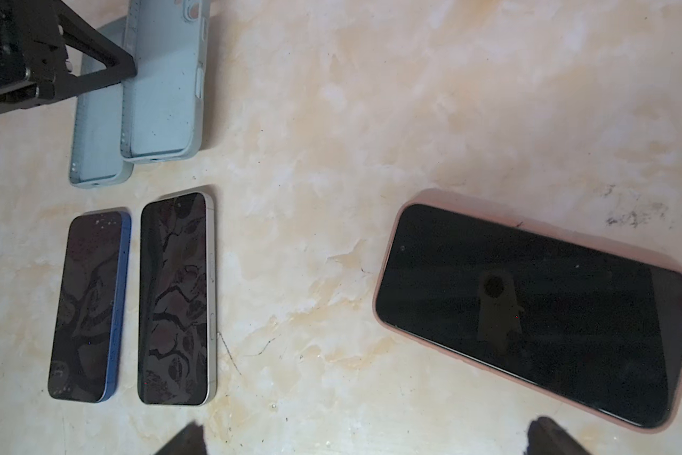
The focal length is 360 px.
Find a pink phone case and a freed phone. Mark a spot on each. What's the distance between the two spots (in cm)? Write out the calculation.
Pink phone case: at (464, 205), depth: about 21.3 cm
Freed phone: at (578, 318), depth: about 17.7 cm
Offset across the image: about 7.2 cm
Depth offset = 21.3 - 17.7 = 3.6 cm
Distance = sqrt(offset across the image^2 + depth offset^2) = sqrt(7.2^2 + 3.6^2) = 8.0 cm
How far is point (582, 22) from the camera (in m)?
0.204
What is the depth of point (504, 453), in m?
0.188
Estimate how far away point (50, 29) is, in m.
0.209
